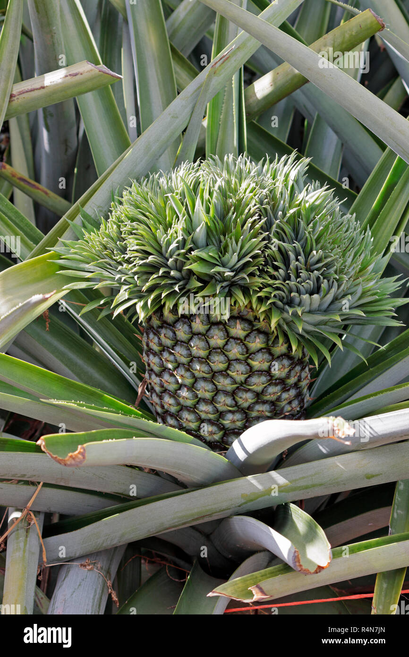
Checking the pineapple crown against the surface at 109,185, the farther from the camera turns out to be the surface at 109,185.
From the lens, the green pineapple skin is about 51.8 cm away.
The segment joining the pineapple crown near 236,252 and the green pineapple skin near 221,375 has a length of 10.1 cm.
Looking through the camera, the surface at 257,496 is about 47.2 cm away.
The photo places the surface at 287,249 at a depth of 48.4 cm.
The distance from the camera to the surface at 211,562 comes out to 54.2 cm.
